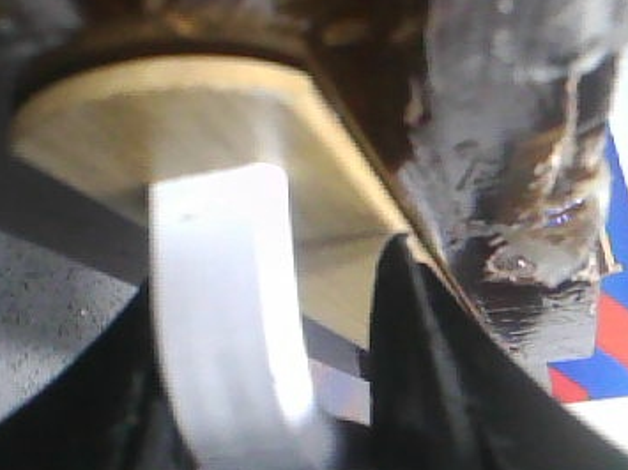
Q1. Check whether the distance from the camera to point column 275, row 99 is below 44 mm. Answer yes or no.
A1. No.

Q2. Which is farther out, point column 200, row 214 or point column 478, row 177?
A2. Point column 478, row 177.

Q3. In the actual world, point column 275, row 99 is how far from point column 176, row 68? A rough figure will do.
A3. Approximately 9 mm.

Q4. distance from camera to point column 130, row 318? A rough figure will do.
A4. Approximately 100 mm.

